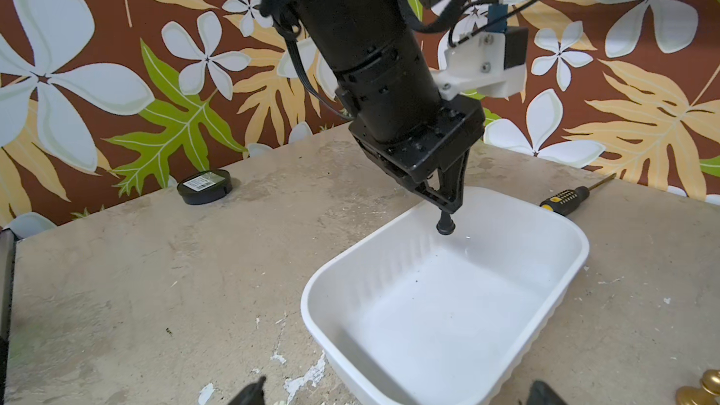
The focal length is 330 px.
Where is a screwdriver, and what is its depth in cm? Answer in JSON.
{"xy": [566, 200], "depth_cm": 42.3}
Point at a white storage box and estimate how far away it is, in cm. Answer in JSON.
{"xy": [426, 310], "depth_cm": 32.4}
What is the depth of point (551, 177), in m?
0.529
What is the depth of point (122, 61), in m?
0.537
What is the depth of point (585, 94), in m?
0.537
